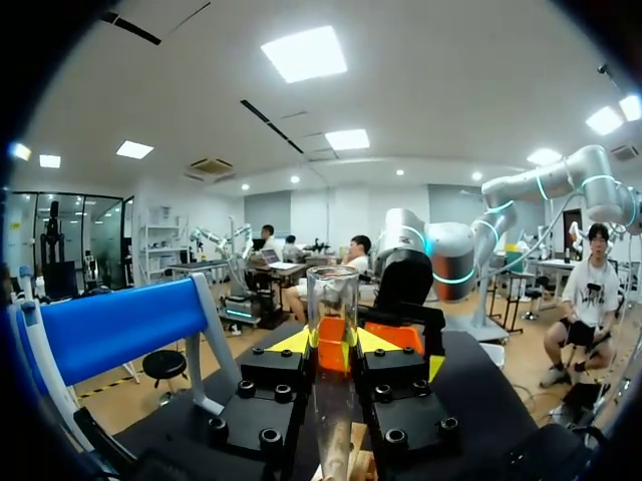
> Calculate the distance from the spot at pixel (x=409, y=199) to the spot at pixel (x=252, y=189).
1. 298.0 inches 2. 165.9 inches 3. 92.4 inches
2
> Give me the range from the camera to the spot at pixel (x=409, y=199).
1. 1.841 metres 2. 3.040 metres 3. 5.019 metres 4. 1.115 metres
3
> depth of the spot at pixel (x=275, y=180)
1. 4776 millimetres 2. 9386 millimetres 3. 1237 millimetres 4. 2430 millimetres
1
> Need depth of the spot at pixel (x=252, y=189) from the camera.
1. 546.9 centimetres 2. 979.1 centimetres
1
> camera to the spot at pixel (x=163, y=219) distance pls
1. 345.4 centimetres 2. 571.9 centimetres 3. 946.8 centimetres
1
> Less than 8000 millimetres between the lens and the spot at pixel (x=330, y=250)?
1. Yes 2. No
1
